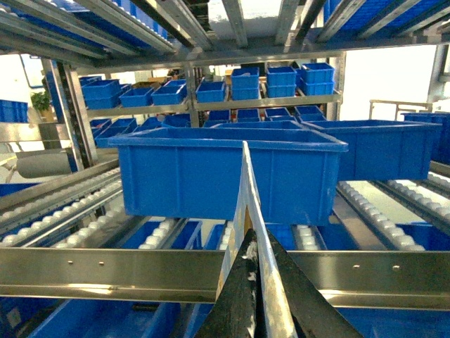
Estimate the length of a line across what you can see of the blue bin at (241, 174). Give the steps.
Actual size: about 44.7 cm
Opposite edges: (122, 172), (336, 177)
Apparent size = sqrt((336 - 122)^2 + (177 - 172)^2) = 214 px
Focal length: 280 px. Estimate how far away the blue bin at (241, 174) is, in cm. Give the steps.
Distance = focal length * actual size / apparent size = 280 * 44.7 / 214 = 58.5 cm
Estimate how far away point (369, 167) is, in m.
0.828
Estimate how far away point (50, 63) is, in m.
1.085
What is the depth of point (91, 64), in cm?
121.7
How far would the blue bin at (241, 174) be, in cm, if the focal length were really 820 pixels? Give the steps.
Distance = focal length * actual size / apparent size = 820 * 44.7 / 214 = 171.3 cm
